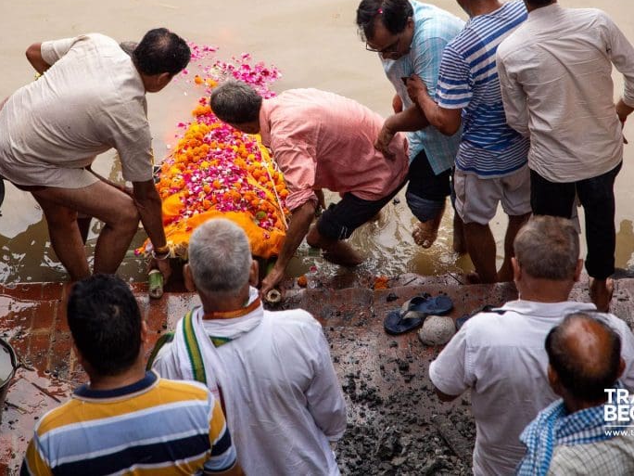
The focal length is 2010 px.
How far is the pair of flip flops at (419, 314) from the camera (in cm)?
1015.6
